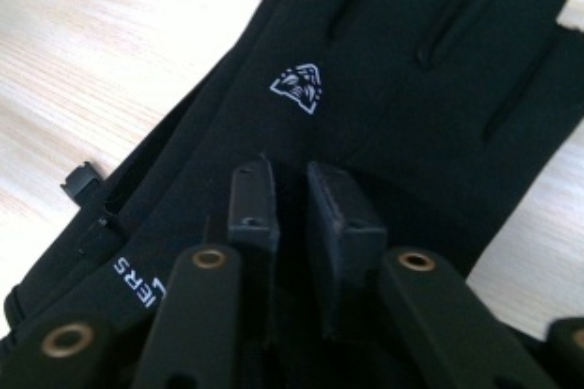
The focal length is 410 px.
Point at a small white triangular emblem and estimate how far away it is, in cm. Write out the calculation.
Position in the image: (297, 87)
Edges: (284, 72), (319, 94)
Size in the image = √((319 - 284)² + (94 - 72)²) = 41 px
True size ≈ 1.1 cm
Distance = focal length · true size / size in the image = 410 · 1.1 / 41 = 11.0 cm
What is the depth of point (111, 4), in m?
0.18
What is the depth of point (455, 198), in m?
0.10
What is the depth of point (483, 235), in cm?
9.5
